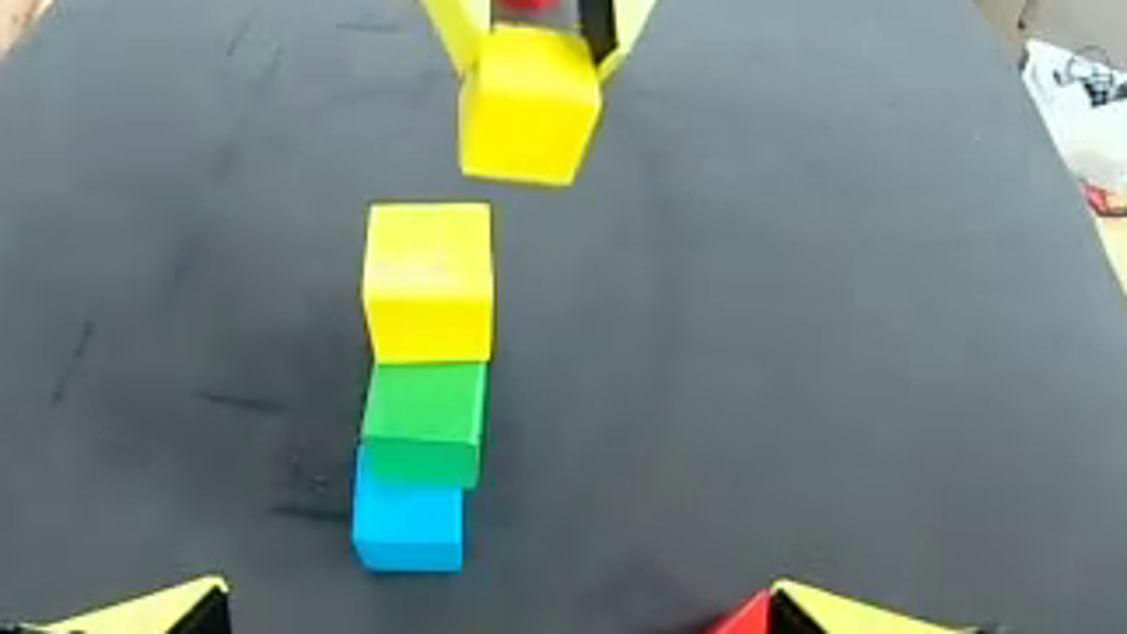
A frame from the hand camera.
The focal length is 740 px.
Reading the picture as a north-up map, is the green cube near (428,411) further south than the blue cube near (404,520)?
Answer:
No.
With y measured upward from the image's bottom edge, which of the green cube near (428,411) or the blue cube near (404,520) comes first when sorting by y ascending?
Answer:
The blue cube.
